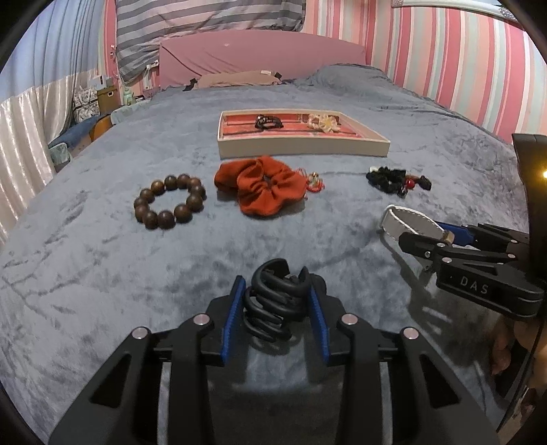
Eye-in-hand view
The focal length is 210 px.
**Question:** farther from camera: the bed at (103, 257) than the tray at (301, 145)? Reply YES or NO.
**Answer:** NO

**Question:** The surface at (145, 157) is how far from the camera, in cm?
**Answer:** Approx. 33.9 centimetres

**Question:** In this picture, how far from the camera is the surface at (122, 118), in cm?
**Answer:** Approx. 129.7 centimetres

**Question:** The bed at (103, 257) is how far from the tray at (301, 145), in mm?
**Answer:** Approx. 325 millimetres

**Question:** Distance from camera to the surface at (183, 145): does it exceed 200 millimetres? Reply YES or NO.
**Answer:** YES

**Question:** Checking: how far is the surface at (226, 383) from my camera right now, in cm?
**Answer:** Approx. 10.3 centimetres

